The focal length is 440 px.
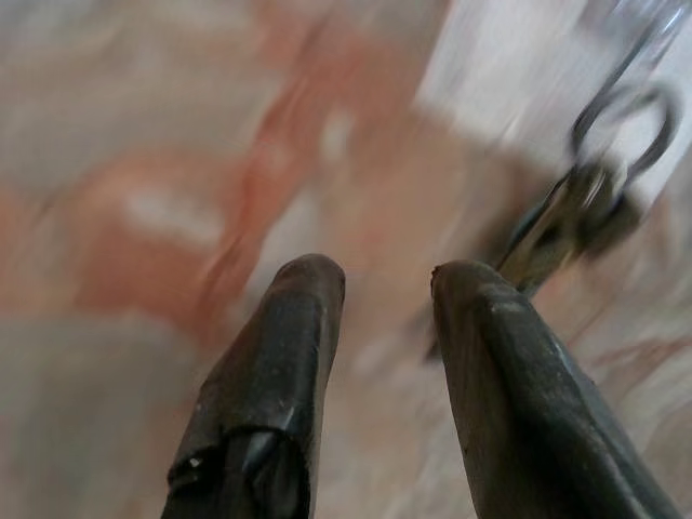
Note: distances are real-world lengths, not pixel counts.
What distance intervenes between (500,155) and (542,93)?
2.1 cm

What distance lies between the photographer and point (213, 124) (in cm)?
11.5

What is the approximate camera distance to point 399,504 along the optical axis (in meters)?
0.19

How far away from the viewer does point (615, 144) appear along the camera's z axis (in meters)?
0.14

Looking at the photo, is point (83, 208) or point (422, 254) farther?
point (422, 254)

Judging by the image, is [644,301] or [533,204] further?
[644,301]

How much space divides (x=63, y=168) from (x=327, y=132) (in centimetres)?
6.8

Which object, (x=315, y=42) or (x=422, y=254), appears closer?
(x=315, y=42)

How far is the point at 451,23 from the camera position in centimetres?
11.8

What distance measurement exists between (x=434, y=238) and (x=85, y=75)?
10.4 centimetres

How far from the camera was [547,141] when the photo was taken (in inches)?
5.34

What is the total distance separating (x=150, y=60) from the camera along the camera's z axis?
0.344 feet

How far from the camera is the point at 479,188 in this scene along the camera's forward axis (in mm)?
138

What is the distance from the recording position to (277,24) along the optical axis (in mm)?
108

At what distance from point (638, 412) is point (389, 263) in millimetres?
179

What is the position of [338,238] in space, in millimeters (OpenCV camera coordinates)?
(-2, -5, 133)

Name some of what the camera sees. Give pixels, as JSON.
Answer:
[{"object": "key ring", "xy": [619, 129]}]

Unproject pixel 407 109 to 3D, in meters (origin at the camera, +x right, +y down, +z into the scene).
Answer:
(0.018, -0.042, 0.125)
